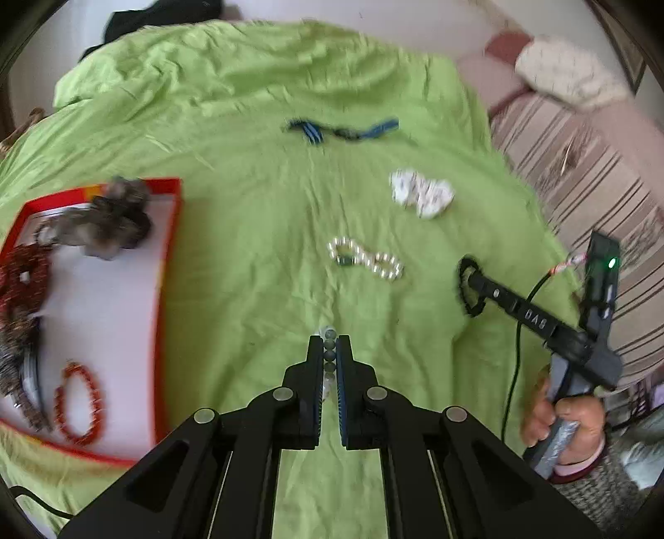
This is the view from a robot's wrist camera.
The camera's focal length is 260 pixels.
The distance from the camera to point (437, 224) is 13.1 inches.
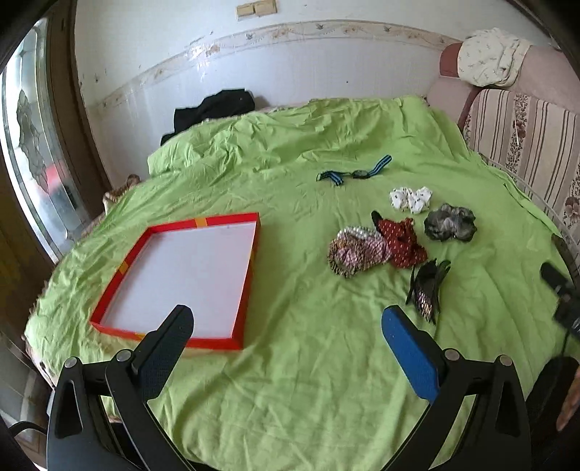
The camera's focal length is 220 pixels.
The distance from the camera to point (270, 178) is 23.7 inches.
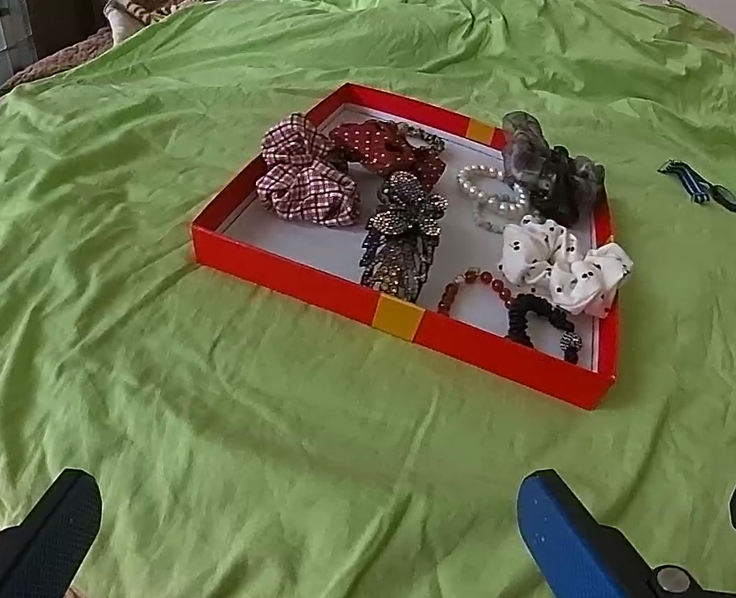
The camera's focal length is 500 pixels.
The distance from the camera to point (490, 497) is 8.3 inches.
